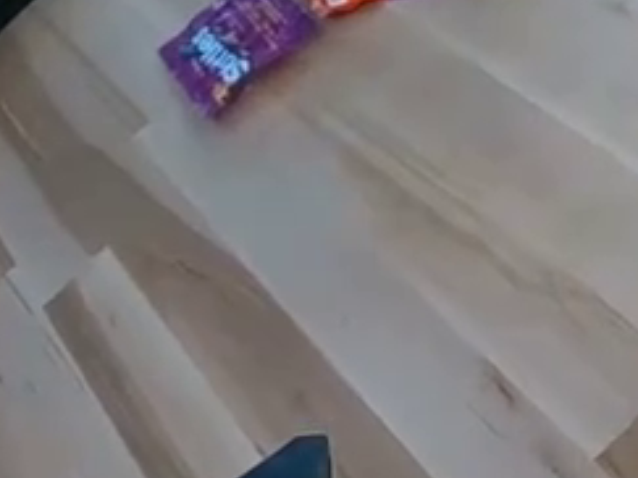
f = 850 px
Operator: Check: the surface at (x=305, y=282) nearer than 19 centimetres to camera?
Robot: No.
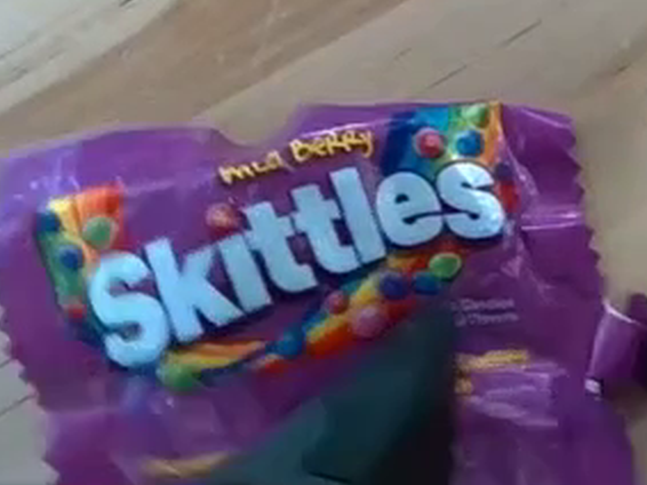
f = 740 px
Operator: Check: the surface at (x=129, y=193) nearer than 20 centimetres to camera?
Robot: Yes.
